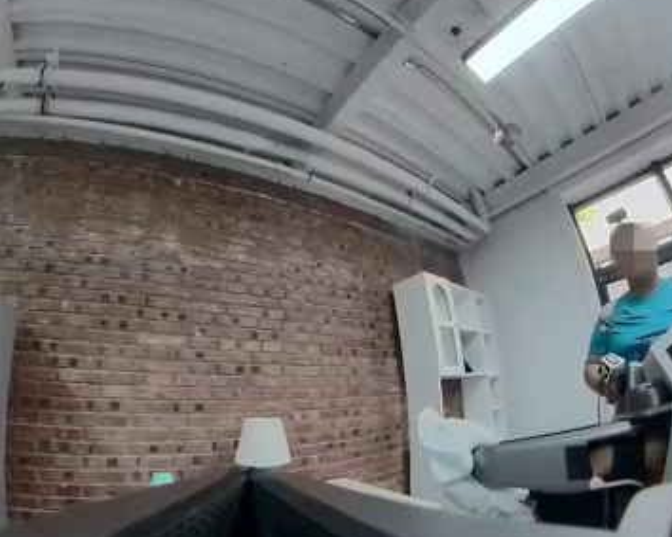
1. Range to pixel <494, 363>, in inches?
89.9 inches
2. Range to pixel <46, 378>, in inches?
25.5 inches
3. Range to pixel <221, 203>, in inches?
60.1 inches
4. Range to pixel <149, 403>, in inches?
34.4 inches
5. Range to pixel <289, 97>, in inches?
68.9 inches
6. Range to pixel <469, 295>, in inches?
92.5 inches
